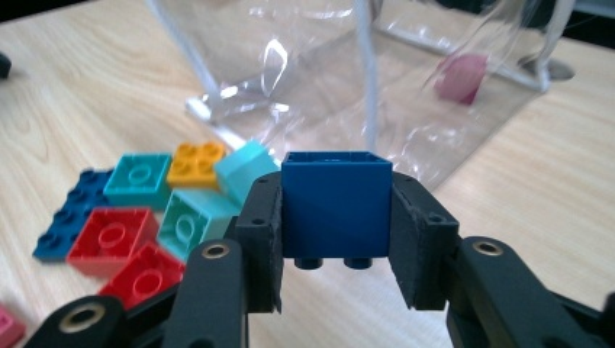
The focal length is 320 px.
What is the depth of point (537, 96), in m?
0.279
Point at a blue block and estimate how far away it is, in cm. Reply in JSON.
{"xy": [86, 199], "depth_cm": 19.4}
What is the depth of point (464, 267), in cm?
6.5
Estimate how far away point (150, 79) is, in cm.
30.9
